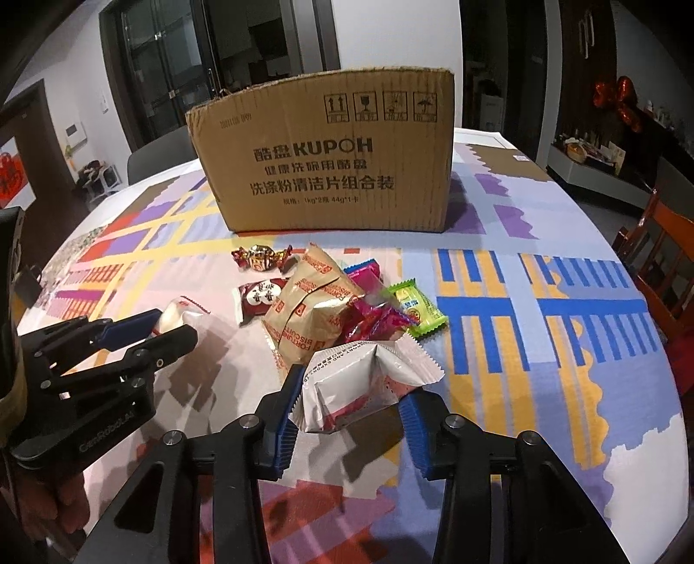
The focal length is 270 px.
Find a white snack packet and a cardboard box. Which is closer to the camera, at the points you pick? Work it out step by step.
White snack packet: at (350, 380), depth ≈ 9.0 cm
Cardboard box: at (338, 149), depth ≈ 18.6 cm
Compare the depths: 9.0 < 18.6
Closer to the camera: white snack packet
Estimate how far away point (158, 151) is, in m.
0.67
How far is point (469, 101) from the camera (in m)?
2.44
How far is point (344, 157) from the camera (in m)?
0.19
